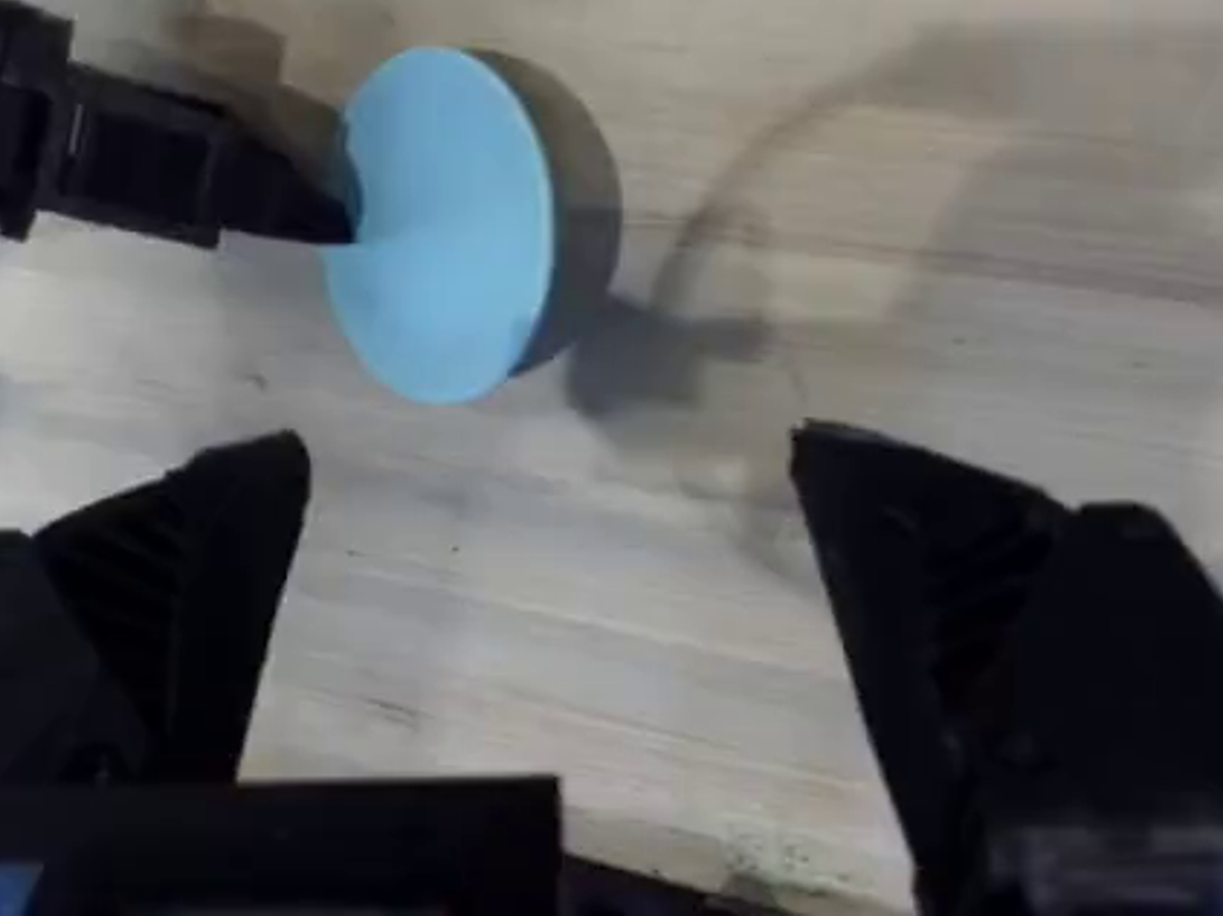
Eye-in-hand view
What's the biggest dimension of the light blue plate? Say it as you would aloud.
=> eleven centimetres
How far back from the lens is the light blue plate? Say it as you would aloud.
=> thirty-five centimetres
